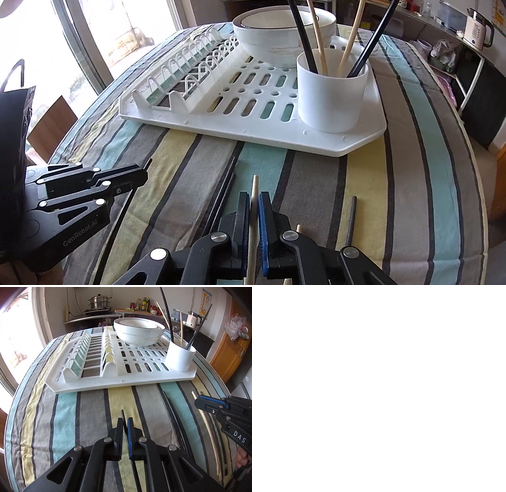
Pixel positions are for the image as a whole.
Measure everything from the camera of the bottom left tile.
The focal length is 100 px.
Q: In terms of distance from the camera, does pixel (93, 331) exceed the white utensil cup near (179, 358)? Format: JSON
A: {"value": true}
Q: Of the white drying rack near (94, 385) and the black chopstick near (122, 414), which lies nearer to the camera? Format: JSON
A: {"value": "black chopstick"}
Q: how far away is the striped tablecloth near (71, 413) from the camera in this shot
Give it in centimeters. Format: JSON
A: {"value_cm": 14.4}
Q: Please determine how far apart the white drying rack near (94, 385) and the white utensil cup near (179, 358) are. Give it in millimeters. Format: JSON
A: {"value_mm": 186}
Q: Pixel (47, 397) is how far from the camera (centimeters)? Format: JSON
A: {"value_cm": 15.8}
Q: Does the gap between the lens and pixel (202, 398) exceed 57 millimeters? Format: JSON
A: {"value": true}
